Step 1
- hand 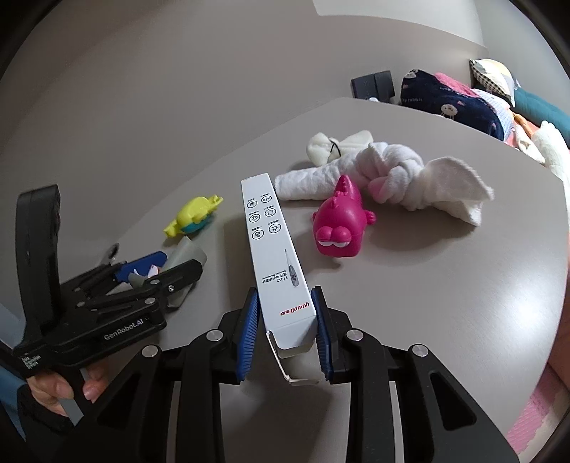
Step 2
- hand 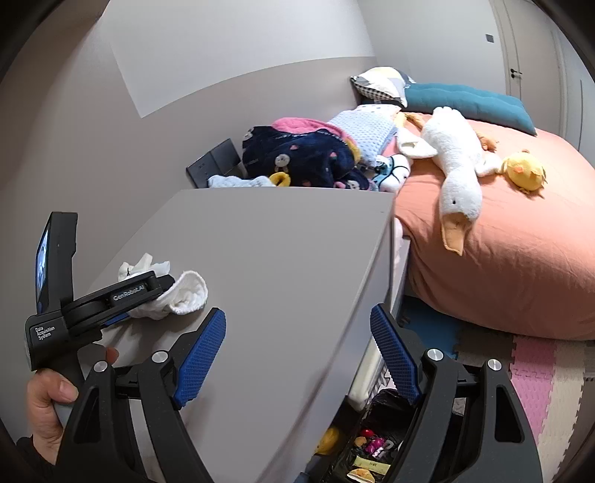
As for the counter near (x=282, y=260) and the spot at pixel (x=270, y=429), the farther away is the counter near (x=282, y=260).
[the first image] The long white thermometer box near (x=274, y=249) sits 12.9 cm from the camera.
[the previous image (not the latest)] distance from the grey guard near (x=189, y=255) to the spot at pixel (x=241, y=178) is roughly 15.4 cm
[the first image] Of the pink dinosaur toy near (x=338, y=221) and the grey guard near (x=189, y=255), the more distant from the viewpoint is the grey guard.
